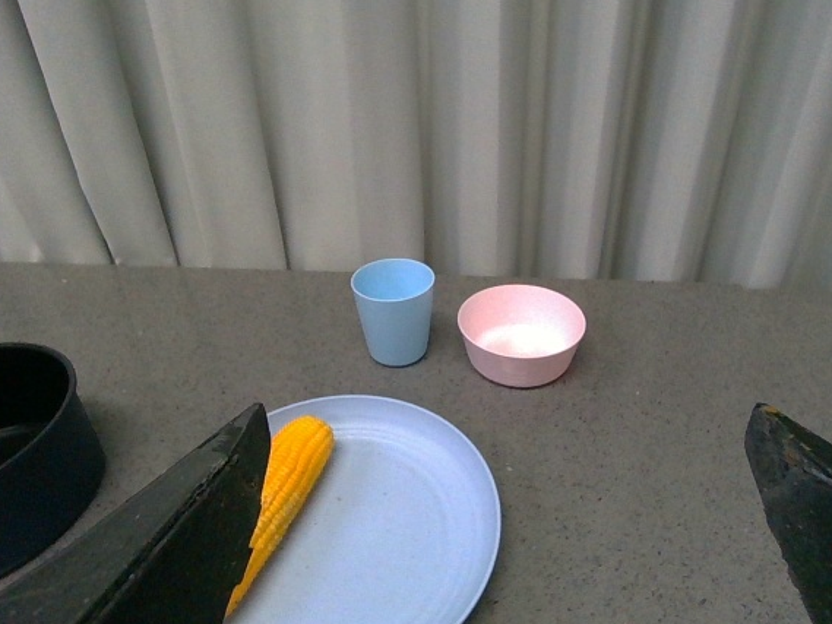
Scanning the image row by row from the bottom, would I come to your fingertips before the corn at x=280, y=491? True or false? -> False
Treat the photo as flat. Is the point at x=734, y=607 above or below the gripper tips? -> Below
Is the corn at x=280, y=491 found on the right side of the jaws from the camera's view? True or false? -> False
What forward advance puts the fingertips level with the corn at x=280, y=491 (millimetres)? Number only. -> 185
